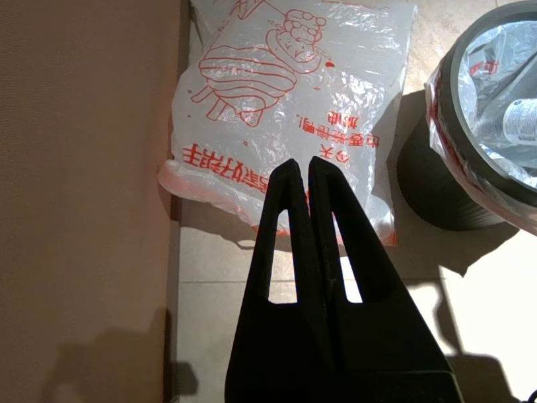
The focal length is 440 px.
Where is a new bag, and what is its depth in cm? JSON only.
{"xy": [280, 100], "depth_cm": 68.1}
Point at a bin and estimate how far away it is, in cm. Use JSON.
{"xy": [430, 193], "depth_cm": 68.6}
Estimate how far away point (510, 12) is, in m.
0.530
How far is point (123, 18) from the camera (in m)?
0.462
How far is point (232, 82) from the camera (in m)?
0.670
